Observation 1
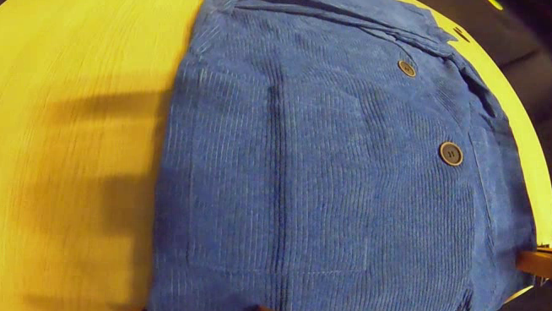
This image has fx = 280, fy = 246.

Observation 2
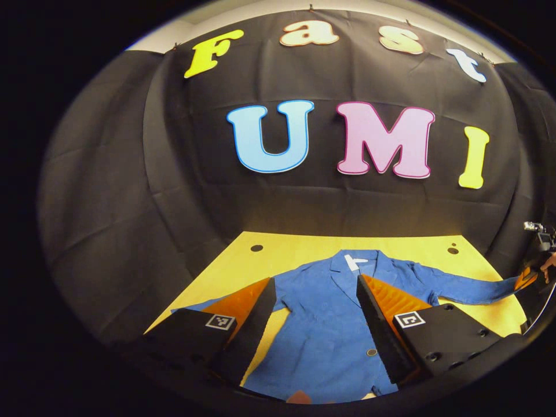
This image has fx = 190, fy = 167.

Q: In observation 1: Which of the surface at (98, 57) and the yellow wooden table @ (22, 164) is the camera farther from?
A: The surface at (98, 57) is further.
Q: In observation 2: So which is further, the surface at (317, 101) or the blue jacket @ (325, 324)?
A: That would be the surface at (317, 101).
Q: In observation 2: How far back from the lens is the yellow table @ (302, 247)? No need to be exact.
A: Close to 68 cm.
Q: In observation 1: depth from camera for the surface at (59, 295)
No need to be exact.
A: Its depth is about 10 cm.
